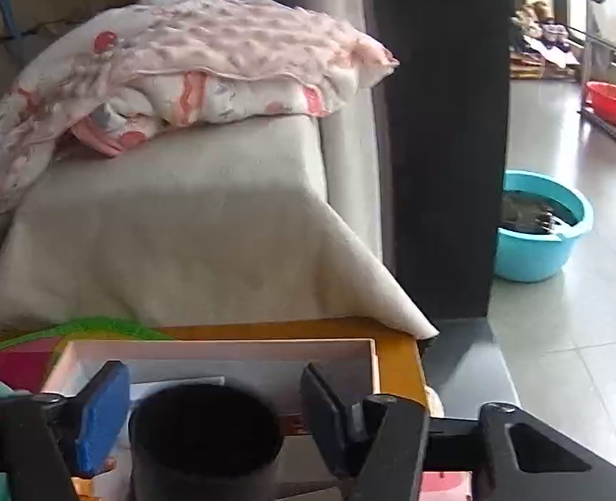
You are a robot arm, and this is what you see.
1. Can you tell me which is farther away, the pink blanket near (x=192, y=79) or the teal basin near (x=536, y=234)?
teal basin
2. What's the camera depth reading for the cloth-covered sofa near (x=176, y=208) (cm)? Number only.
39.0
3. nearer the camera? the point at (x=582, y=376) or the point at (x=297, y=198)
point at (x=297, y=198)
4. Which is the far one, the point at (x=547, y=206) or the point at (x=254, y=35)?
point at (x=547, y=206)
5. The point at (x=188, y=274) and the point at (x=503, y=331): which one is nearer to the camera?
point at (x=188, y=274)
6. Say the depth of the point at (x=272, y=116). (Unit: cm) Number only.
46.7
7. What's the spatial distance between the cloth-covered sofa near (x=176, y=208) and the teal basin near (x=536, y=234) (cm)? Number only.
113.2
